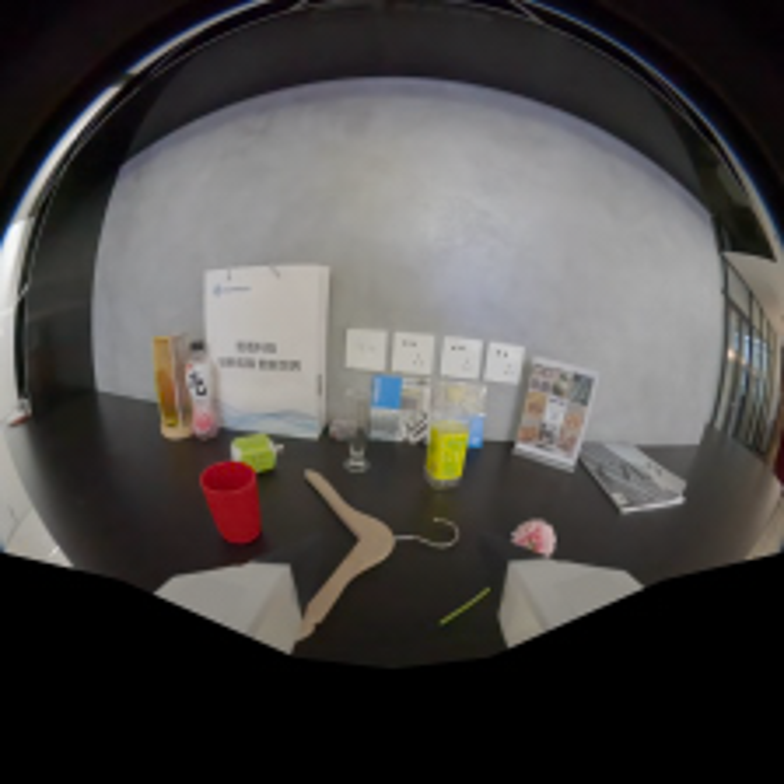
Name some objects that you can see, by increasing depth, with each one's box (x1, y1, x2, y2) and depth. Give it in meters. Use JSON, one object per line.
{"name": "pink flower", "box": [511, 518, 556, 556], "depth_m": 0.336}
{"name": "red cup", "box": [200, 462, 262, 542], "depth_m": 0.347}
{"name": "wooden clothes hanger", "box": [298, 469, 458, 640], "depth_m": 0.349}
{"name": "yellow bottle", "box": [427, 420, 469, 490], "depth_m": 0.458}
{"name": "green box", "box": [231, 434, 276, 472], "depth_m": 0.466}
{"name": "gray magazine", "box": [581, 441, 686, 514], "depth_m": 0.493}
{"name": "clear plastic bottle", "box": [186, 340, 220, 441], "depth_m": 0.515}
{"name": "clear glass", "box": [343, 388, 371, 472], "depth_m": 0.526}
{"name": "white paper bag", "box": [203, 266, 329, 438], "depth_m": 0.546}
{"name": "photo display stand", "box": [514, 357, 598, 469], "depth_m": 0.564}

